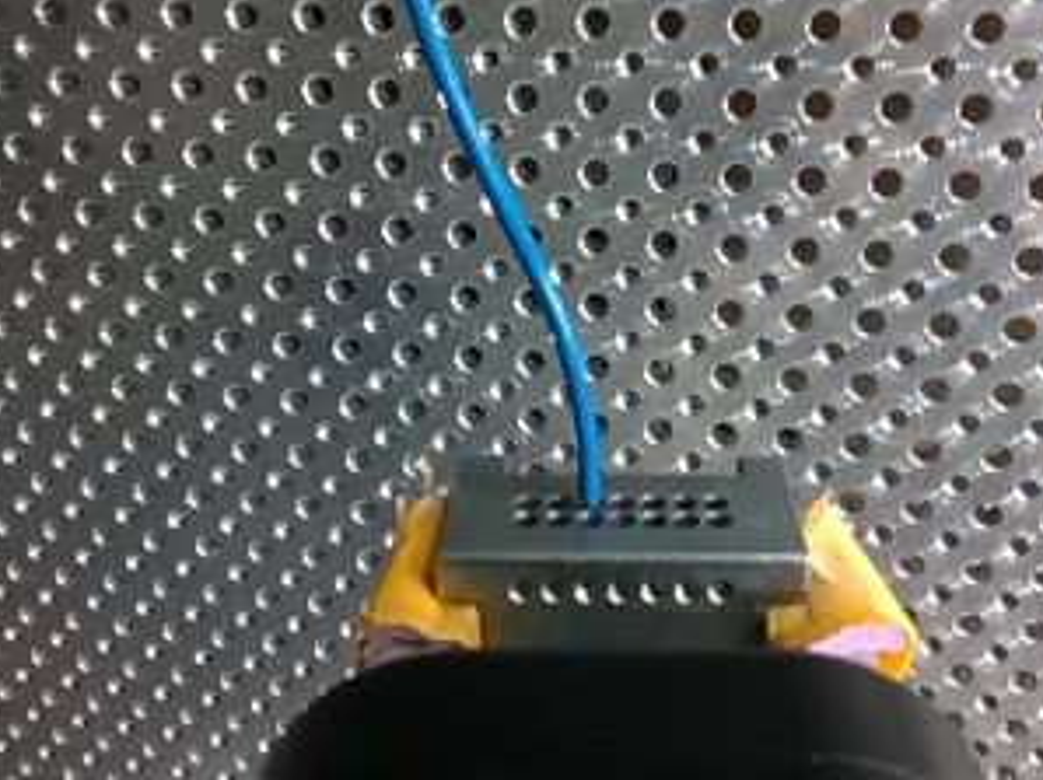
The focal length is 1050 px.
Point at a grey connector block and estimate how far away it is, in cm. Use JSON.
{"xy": [659, 571], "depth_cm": 12.6}
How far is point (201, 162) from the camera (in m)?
0.320
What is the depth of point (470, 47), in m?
0.289
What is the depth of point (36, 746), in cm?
43.6
